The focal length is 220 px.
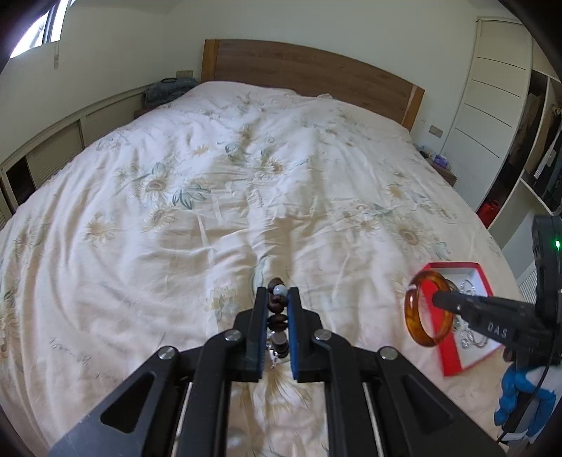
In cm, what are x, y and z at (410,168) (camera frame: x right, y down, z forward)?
(59.1, -30.6, 79.7)

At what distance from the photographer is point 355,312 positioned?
0.276m

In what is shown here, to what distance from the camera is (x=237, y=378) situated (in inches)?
2.64

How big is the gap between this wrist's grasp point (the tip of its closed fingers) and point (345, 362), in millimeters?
72

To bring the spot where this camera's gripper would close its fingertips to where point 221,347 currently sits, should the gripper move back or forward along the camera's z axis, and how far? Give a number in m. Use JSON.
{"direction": "back", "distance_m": 0.060}

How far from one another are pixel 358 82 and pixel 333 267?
1705 mm

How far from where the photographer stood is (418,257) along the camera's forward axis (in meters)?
0.374

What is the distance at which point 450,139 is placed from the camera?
1453 millimetres

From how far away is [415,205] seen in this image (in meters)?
0.527

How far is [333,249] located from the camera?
0.350 meters

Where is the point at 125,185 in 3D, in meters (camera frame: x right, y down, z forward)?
(-0.324, -0.110, 0.365)

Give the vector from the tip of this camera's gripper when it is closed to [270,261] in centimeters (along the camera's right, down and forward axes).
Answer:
(-1.0, -0.1, 16.3)

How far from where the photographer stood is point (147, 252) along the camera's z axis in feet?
0.834

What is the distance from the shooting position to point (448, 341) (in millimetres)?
224

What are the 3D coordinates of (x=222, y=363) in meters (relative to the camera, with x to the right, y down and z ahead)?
(-0.019, 0.043, 0.063)

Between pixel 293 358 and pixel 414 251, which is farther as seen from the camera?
pixel 414 251

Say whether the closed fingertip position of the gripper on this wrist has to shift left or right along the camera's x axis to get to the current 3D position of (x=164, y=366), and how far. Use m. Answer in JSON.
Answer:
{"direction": "left", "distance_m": 0.039}

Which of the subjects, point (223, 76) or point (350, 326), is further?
point (223, 76)

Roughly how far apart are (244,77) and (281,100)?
0.619 metres

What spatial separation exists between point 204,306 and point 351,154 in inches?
27.51

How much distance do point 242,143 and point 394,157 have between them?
2.288 feet

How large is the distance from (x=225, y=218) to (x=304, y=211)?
5.49 inches

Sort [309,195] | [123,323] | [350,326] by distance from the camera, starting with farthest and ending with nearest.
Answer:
[309,195], [350,326], [123,323]

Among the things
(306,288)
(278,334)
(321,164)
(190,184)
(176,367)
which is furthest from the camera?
(321,164)

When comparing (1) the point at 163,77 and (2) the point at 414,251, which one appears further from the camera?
(1) the point at 163,77

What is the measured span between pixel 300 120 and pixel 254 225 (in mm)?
767

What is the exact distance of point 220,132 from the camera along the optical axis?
2.079ft
